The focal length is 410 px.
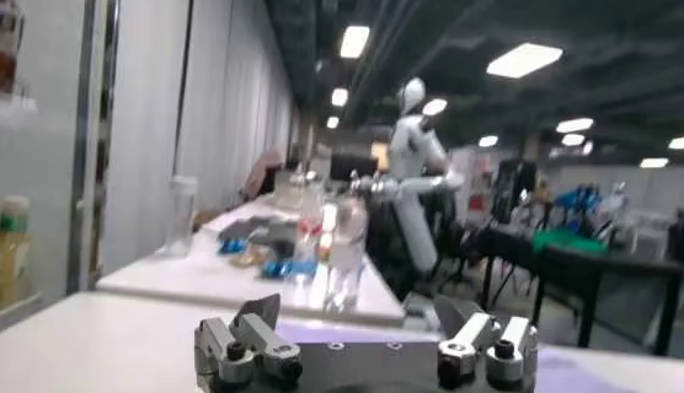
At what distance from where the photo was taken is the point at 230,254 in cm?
78.3

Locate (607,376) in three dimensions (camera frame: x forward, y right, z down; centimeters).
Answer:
(46.3, 30.4, 20.7)

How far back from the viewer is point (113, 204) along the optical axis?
2.144 meters

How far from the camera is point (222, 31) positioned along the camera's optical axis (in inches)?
145.44

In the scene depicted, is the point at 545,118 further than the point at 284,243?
Yes

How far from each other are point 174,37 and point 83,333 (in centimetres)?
278.9

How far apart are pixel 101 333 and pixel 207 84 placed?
128.58 inches

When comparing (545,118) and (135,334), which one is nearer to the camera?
(135,334)

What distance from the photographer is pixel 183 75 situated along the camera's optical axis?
276.9cm

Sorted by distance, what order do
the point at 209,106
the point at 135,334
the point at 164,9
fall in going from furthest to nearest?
the point at 209,106, the point at 164,9, the point at 135,334

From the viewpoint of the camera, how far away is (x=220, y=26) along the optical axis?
11.985ft

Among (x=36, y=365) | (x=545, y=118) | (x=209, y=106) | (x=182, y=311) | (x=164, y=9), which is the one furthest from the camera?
(x=545, y=118)

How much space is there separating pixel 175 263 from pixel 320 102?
18.804ft

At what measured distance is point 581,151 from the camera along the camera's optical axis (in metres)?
5.981

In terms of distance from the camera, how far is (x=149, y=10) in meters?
2.403

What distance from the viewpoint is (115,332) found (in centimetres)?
44.9

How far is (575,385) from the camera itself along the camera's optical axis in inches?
17.06

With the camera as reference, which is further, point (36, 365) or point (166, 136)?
point (166, 136)

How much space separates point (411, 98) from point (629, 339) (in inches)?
73.18

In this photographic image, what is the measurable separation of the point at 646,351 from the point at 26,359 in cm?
271.8

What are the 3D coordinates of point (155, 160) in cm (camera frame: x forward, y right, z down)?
(260.9, -121.3, -23.5)

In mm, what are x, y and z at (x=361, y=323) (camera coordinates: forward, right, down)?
(569, 27, 180)

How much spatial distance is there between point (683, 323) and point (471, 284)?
1.301m
